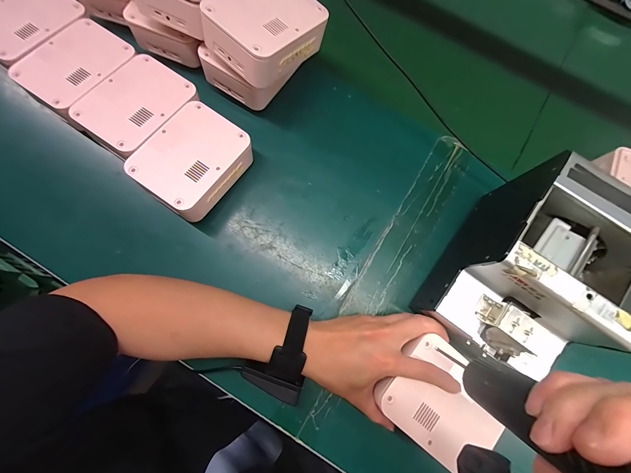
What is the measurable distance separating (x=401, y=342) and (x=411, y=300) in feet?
0.26

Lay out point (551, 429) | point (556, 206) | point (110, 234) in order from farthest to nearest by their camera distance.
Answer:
1. point (110, 234)
2. point (556, 206)
3. point (551, 429)

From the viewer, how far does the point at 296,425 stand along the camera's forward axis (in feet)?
1.12

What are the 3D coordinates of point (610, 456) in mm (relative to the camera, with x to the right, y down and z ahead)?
(118, 88, 116)

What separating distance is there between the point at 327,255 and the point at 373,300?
8.3 centimetres

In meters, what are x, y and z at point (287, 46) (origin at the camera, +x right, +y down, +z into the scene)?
(-0.031, -0.214, 0.327)

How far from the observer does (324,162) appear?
41.0cm

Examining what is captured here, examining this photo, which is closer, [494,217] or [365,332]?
[365,332]

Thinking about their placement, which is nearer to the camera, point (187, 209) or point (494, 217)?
point (187, 209)

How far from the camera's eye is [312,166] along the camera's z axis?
1.335 ft

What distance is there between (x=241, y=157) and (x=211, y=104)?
0.13 meters

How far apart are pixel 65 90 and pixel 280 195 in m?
0.28

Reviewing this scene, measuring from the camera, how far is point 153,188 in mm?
334

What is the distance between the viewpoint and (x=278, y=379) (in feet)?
1.05

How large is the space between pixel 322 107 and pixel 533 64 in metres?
0.41

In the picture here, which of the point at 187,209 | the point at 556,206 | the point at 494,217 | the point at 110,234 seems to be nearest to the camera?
the point at 556,206

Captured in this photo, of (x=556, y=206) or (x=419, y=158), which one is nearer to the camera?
(x=556, y=206)

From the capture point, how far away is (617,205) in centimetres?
25.2

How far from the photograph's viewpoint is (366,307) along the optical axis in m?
0.37

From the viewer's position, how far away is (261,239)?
0.39 metres

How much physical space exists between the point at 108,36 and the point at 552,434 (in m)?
0.57

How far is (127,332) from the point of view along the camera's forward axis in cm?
27.6

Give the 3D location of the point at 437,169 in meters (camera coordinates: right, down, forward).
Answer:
(0.171, -0.095, 0.409)
